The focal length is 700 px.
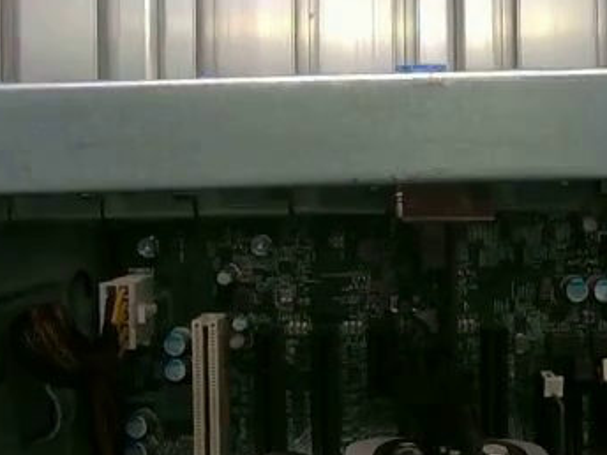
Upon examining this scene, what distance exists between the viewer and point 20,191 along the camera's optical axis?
11.2 centimetres

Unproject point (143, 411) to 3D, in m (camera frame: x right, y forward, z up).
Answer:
(-0.057, 0.268, -0.067)

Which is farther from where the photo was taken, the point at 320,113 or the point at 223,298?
the point at 223,298

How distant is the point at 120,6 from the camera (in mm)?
282

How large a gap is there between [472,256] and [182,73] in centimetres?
13.4

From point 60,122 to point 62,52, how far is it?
0.19 m

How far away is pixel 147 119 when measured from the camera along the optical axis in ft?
0.35

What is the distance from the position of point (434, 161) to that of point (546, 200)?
0.05 meters

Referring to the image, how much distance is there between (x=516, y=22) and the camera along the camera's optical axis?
10.35 inches

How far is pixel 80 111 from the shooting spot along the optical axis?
109 millimetres

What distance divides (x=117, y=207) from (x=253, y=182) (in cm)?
5.5

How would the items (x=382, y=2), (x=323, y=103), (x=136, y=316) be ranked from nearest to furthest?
(x=323, y=103) < (x=136, y=316) < (x=382, y=2)

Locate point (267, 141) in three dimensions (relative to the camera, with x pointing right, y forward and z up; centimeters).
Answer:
(-0.5, 10.6, 1.3)

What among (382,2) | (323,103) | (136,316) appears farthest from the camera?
(382,2)

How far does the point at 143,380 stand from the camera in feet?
0.88

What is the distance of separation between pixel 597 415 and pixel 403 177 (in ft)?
0.59

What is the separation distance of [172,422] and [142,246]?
0.07 meters

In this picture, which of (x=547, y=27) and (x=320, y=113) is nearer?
(x=320, y=113)

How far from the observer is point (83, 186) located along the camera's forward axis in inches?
4.36

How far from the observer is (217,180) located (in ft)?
0.35

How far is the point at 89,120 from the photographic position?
0.11 meters

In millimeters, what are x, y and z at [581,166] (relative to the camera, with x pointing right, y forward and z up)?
(42, 100, 9)
